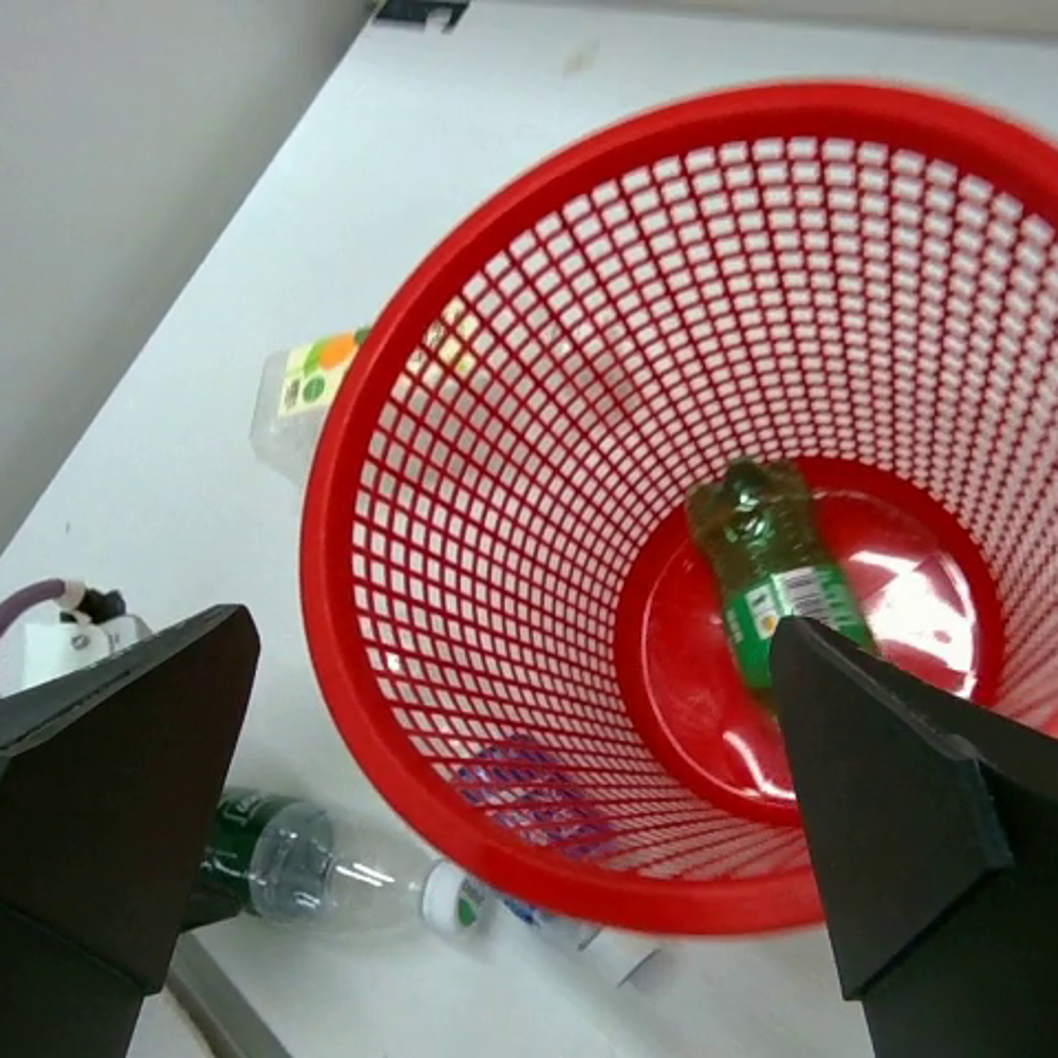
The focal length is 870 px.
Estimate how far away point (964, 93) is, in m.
0.500
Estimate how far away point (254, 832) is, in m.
0.441
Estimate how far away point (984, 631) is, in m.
0.372
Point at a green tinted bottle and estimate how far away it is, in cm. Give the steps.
Location: (768, 563)
Endpoints: (718, 601), (830, 554)
Size in pixels = √((830 - 718)² + (601 - 554)²) = 121 px
True size ≈ 5.6 cm
Distance from the camera = focal length × true size / size in pixels = 870 × 5.6 / 121 = 40.3 cm
